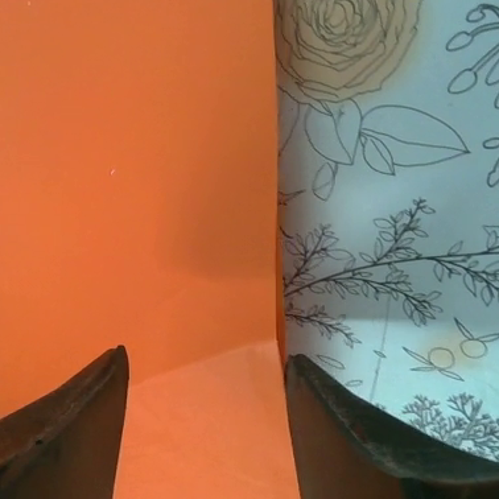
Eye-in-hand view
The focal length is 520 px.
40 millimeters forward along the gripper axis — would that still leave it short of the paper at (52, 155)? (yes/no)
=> yes
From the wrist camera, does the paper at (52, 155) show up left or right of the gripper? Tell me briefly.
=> With respect to the fingers, the paper at (52, 155) is located on the left.
